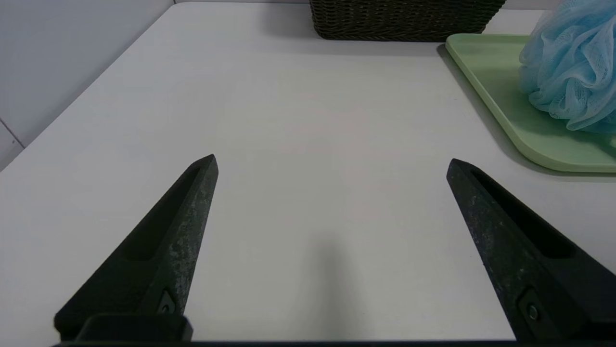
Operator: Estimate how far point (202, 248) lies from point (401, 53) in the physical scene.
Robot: 14 in
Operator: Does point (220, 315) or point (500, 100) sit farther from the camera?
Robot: point (500, 100)
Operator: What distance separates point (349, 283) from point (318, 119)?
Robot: 7 in
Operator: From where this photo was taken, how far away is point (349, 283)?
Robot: 7 in
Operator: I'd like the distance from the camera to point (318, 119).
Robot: 12 in
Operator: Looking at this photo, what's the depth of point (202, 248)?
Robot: 8 in
